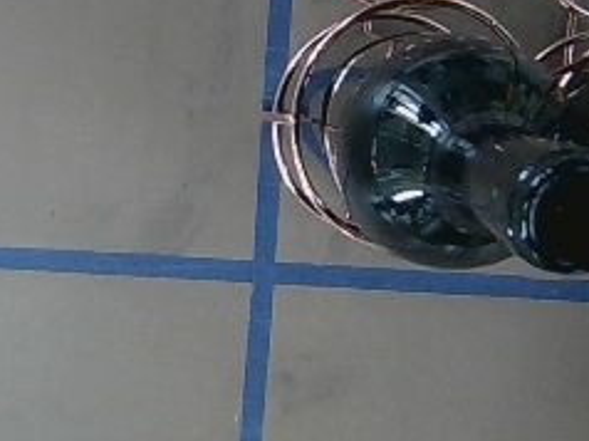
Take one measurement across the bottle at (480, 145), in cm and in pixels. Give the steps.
Real span ~ 6.7 cm
Opposite edges: (476, 265), (485, 42)
Apparent span = sqrt((485 - 476)**2 + (265 - 42)**2) = 223 px
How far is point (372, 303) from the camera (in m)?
0.51
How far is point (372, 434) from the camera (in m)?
0.51
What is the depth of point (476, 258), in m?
0.35
